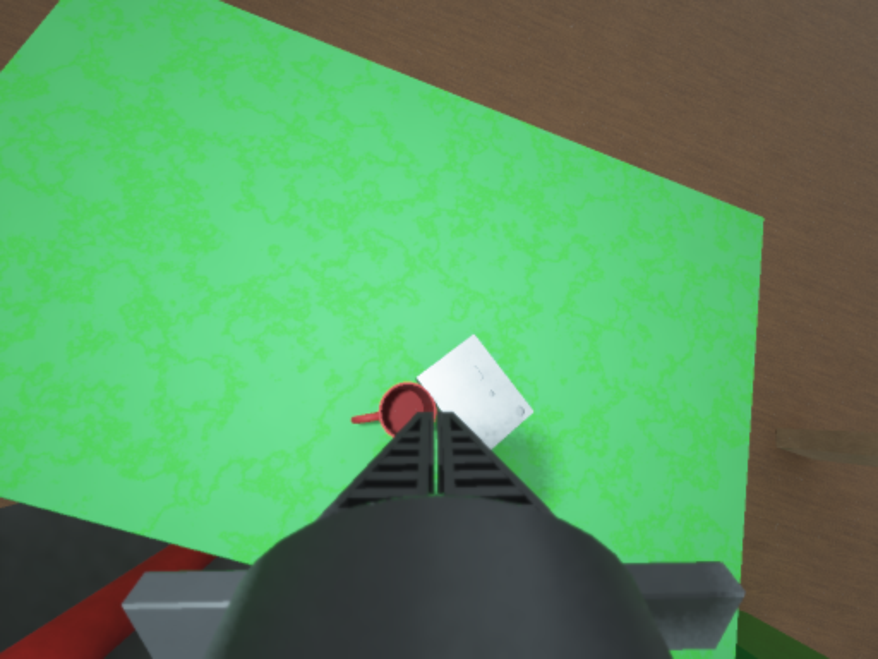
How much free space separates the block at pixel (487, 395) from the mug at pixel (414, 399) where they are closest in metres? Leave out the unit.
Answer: 0.008
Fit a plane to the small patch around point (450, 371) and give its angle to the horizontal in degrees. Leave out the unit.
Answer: 0
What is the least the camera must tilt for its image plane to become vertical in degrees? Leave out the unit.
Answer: 74
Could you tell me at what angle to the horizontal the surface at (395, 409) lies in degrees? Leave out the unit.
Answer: 0
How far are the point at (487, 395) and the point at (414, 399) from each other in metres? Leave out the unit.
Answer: 0.110
